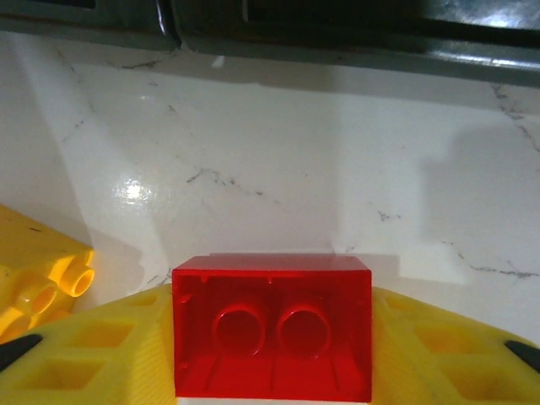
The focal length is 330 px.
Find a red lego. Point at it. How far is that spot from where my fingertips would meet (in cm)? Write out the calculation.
Where the fingertips would meet: at (272, 304), depth ≈ 9.5 cm
Red lego: at (272, 326), depth ≈ 8.6 cm
Ahead = object depth − fingertip depth = 8.6 − 9.5 = -0.9 cm
Right of the fingertips ≈ 0.0 cm
Down from the fingertips ≈ 0.3 cm
Total distance = √(ahead² + right² + down²) = √((-0.9)² + 0.0² + 0.3²) = 0.9 cm
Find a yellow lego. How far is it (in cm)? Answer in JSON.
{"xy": [45, 272], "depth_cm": 8.6}
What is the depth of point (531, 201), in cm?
9.5
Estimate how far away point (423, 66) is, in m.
0.070
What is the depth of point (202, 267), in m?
0.083
